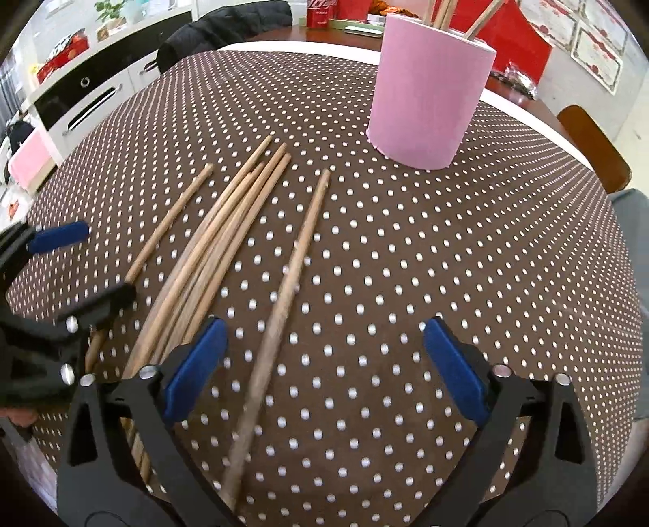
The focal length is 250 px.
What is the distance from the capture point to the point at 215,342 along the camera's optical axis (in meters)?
0.10

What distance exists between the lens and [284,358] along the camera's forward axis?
109 millimetres

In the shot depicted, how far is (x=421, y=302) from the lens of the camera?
12.6 cm

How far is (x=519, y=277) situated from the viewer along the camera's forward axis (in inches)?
5.33

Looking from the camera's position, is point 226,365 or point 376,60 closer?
point 226,365

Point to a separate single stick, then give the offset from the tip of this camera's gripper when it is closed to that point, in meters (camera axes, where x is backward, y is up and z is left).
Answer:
[164,225], offset (-0.010, 0.053, 0.107)

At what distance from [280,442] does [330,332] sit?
0.06 m

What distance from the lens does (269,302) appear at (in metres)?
0.12

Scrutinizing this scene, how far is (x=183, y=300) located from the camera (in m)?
0.12

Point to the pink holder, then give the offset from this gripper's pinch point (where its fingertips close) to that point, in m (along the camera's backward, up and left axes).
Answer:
(429, 93), offset (0.003, 0.137, -0.065)

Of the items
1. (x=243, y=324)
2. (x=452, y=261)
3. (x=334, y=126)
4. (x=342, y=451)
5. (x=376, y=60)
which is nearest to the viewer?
(x=342, y=451)

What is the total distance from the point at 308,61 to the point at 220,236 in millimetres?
322

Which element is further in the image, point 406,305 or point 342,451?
point 406,305

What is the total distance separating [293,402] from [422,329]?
74mm

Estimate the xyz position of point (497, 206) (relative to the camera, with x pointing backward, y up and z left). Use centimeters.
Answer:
(-16.6, 3.6, -13.9)

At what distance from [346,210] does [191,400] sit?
0.13 metres

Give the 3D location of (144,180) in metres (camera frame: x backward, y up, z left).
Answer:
(-0.164, 0.059, 0.152)

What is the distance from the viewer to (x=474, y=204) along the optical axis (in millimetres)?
164

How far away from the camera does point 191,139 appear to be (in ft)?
0.62
